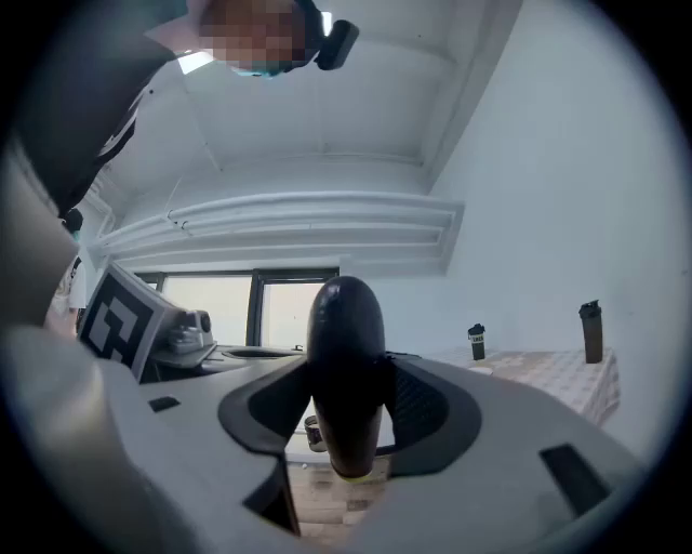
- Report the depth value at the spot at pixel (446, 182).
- 51 inches from the camera.
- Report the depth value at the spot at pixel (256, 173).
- 69 inches from the camera.
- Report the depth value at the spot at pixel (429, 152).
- 64 inches from the camera.
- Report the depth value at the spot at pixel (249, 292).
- 63 inches from the camera.
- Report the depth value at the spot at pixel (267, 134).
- 60 inches from the camera.
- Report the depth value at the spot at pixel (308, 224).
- 54 inches from the camera.
